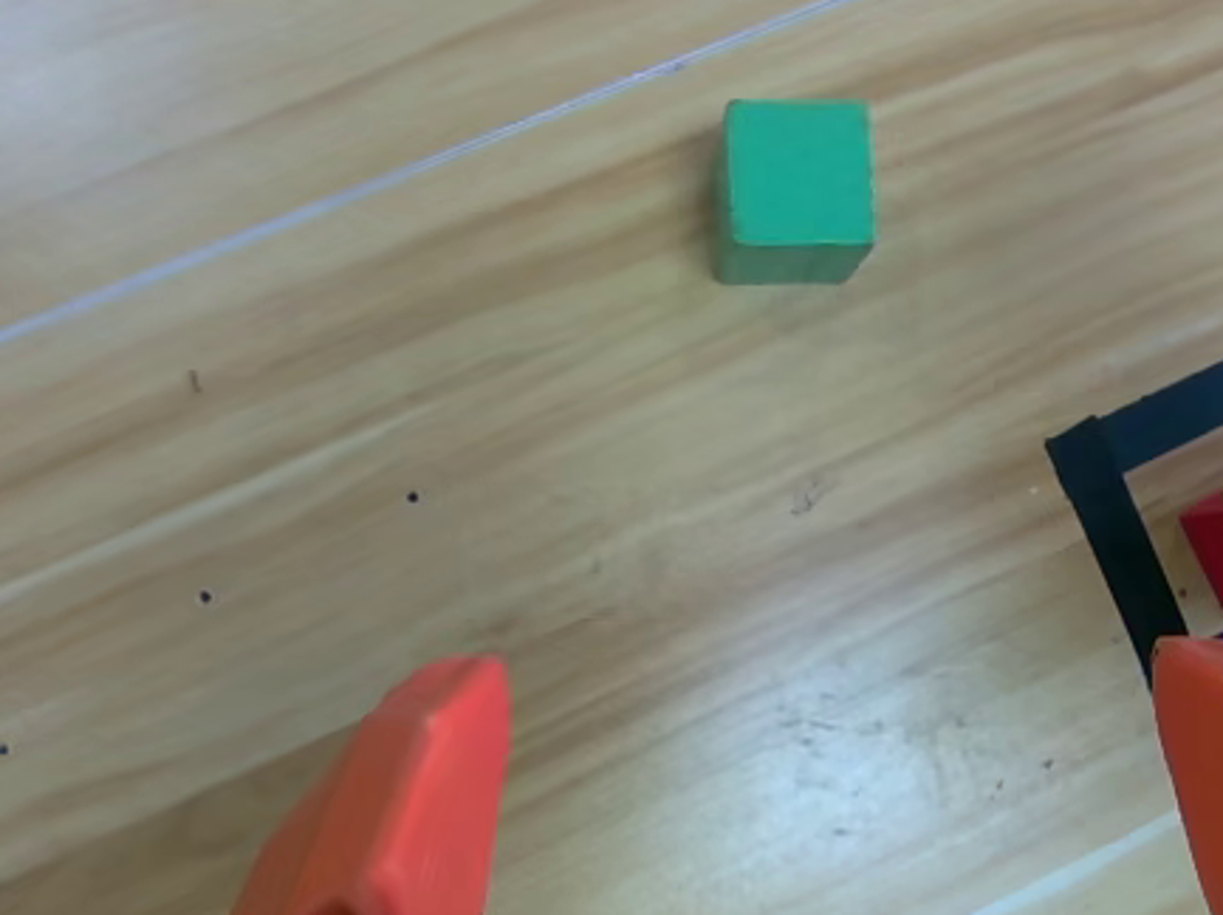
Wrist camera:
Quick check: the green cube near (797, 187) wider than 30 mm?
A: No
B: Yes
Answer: B
